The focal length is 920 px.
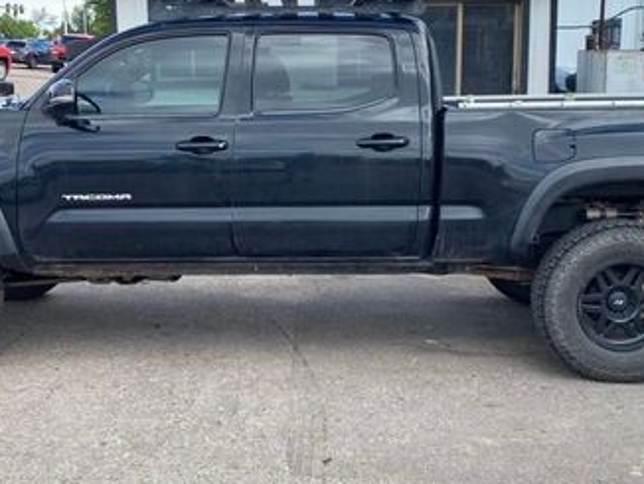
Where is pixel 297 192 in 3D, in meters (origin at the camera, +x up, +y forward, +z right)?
(0.27, 4.88, -0.13)

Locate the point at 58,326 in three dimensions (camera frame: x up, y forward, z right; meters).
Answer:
(-0.55, 5.88, -1.70)

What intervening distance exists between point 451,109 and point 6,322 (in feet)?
10.5

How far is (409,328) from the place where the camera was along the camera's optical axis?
5.89 metres

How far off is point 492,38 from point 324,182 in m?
9.44

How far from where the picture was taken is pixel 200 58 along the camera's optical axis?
5.00m

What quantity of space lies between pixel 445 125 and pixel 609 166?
861 mm

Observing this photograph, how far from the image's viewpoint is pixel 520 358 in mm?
5347

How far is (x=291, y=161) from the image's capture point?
15.9 ft

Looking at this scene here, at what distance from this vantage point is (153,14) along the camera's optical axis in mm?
5094

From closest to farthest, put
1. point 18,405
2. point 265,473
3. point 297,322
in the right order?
point 265,473 < point 18,405 < point 297,322

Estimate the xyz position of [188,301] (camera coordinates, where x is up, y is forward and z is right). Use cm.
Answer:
(-42, 648, -95)

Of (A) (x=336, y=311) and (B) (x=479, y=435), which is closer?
(B) (x=479, y=435)

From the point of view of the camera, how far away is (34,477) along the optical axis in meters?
3.76

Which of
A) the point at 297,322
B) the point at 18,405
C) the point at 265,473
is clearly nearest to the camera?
the point at 265,473

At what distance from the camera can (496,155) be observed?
482 cm

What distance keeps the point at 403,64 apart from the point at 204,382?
79.6 inches

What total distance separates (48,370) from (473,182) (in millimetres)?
2533

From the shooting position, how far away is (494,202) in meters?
4.85

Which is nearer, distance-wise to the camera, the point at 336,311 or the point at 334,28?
the point at 334,28

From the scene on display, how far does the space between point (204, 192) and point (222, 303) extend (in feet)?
5.59

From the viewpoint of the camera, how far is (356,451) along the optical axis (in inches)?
159

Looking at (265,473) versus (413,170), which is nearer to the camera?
(265,473)
